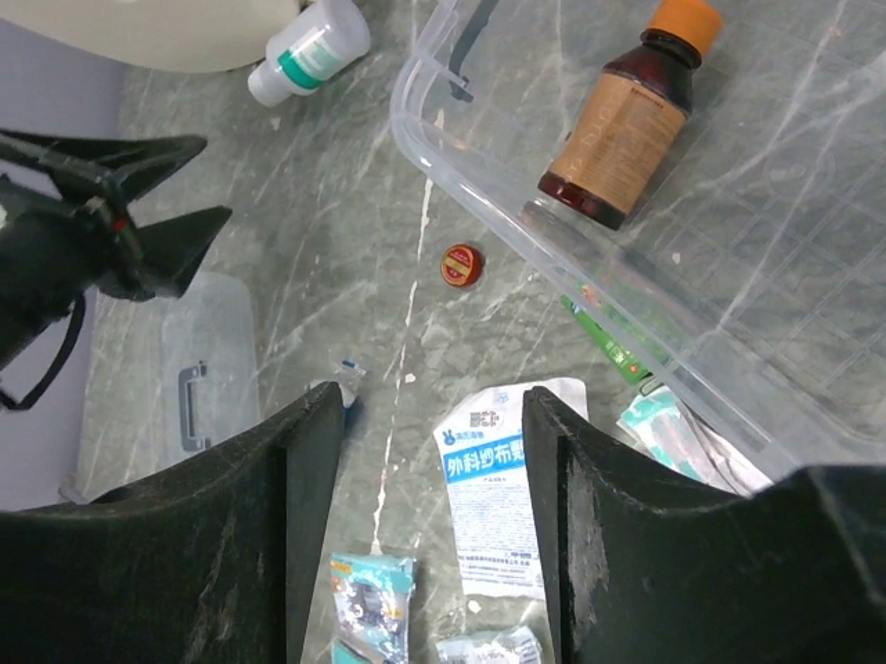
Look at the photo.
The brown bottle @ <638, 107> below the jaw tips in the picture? No.
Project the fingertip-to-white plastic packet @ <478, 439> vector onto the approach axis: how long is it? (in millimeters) 62 millimeters.
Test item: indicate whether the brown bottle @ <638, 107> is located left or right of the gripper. Right.
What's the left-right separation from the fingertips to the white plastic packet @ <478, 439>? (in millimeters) 17 millimeters to the right.
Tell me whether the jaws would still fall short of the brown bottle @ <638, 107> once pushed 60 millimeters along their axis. Yes.
